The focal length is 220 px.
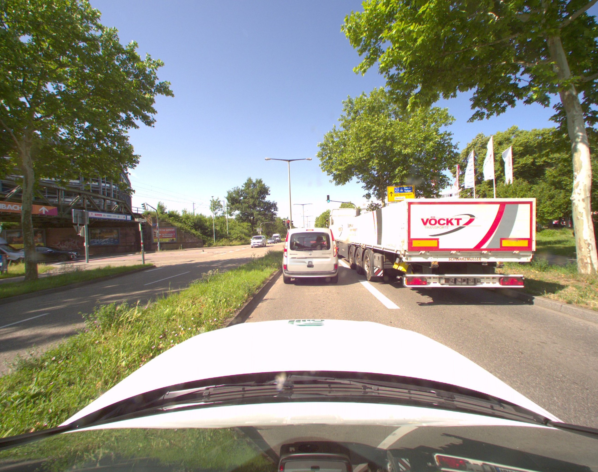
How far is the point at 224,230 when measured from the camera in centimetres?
5204

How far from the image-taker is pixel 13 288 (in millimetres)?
8143

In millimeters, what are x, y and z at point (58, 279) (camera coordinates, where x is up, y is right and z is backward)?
(-1830, -10097, -9236)

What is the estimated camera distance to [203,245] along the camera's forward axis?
43.8m

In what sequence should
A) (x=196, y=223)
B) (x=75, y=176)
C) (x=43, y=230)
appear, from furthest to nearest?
(x=196, y=223)
(x=43, y=230)
(x=75, y=176)

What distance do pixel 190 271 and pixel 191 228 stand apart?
3747 cm

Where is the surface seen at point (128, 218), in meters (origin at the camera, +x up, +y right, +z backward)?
(2.56, -28.64, -36.67)

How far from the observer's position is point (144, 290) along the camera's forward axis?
733 cm

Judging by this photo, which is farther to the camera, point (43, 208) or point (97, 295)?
point (43, 208)

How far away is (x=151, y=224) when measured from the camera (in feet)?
130

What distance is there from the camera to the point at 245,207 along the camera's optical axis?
7002 centimetres

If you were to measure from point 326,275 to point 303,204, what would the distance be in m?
55.5

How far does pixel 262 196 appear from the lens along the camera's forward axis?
75812mm

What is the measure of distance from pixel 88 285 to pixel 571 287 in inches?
610

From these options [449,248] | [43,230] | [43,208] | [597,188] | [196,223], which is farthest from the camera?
[196,223]

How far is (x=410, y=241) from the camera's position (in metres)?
4.43

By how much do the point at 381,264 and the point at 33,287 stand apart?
12210 millimetres

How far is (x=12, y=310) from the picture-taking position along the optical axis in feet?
19.5

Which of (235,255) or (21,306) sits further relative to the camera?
(235,255)

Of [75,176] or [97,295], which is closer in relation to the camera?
[97,295]

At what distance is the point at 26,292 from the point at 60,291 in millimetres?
886

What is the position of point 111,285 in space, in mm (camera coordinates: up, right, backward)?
(-1956, -7415, -8638)

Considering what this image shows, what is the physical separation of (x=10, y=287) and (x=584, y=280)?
18.1 meters
